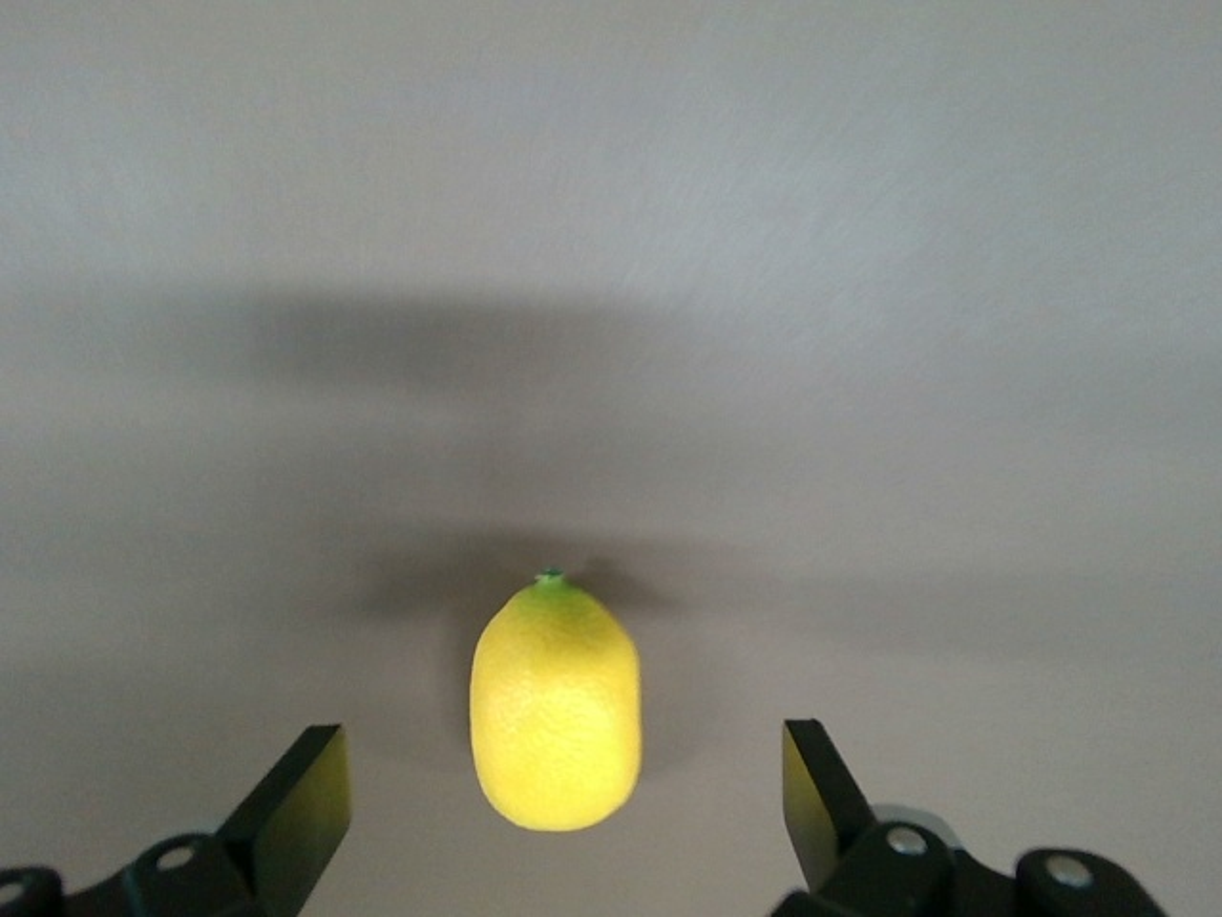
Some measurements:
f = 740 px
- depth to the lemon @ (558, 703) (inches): 9
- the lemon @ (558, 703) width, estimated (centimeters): 5
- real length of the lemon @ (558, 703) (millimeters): 83
